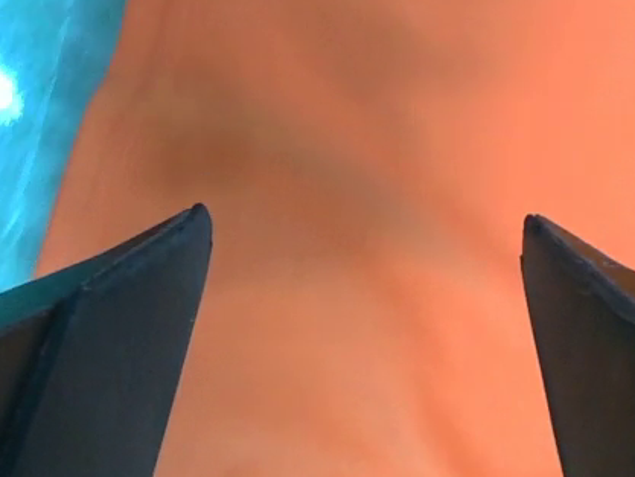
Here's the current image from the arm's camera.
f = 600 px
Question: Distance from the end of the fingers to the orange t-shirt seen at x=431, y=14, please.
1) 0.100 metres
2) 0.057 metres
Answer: 1) 0.100 metres

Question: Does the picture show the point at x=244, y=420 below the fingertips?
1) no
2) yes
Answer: 2) yes

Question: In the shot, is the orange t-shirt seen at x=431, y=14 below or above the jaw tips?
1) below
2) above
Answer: 2) above

